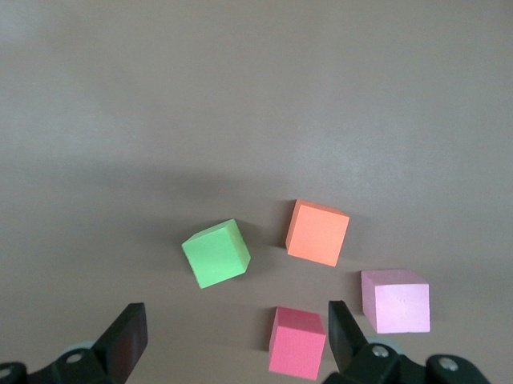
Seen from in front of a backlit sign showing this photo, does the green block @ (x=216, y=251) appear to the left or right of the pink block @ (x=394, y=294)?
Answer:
Left.
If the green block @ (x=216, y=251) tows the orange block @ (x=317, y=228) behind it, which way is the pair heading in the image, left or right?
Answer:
Left.
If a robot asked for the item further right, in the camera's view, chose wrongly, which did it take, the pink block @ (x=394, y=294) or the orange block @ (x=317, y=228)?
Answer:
The orange block.
